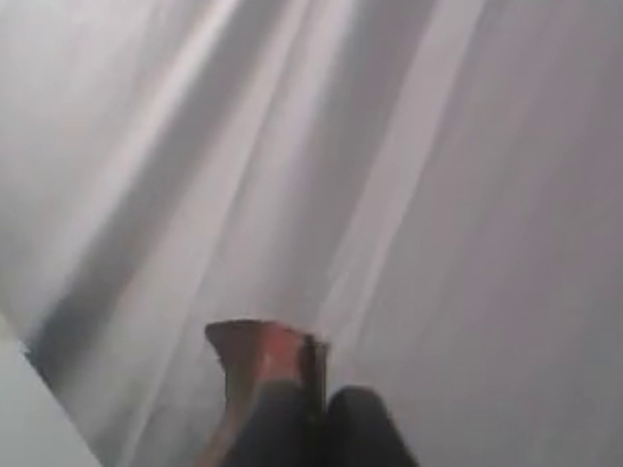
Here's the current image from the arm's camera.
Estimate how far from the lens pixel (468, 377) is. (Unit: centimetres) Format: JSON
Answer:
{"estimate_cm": 88.6}
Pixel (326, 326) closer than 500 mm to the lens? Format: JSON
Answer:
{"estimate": false}
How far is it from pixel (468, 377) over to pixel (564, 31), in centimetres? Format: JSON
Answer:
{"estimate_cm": 30.8}
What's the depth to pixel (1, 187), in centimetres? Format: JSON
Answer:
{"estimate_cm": 163.0}
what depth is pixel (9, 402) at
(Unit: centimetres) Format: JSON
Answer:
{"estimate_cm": 113.7}
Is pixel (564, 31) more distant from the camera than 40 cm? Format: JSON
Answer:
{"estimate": true}
